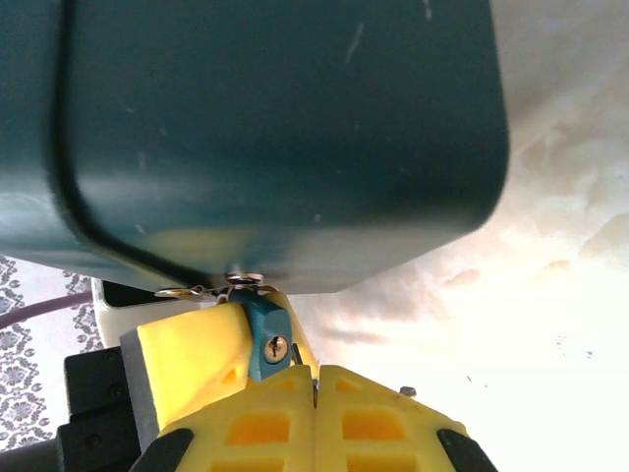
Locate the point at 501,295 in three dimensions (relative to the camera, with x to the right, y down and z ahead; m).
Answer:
(0.074, 0.022, 0.152)

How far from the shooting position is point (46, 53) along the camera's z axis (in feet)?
0.162

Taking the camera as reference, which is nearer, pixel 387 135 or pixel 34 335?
pixel 387 135

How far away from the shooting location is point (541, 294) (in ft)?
0.449

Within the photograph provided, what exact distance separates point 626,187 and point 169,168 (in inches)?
4.77

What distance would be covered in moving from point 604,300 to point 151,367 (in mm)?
138

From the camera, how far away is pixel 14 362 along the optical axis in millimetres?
638

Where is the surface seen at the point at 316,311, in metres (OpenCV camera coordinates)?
(0.002, 0.058, 0.315)

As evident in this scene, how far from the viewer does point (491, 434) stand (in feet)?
0.562

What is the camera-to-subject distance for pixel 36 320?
658 mm

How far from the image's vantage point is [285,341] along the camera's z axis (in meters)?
0.118

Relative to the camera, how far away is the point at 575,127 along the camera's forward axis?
0.380 feet

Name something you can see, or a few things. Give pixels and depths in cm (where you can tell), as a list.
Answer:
- small metal ring (182, 291)
- padlock (263, 334): 11.2 cm

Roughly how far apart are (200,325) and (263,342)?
20 mm

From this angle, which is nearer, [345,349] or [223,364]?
[223,364]

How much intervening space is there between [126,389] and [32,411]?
2.173 ft

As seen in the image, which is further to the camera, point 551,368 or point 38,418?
point 38,418

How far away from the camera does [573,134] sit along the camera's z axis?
0.383 ft
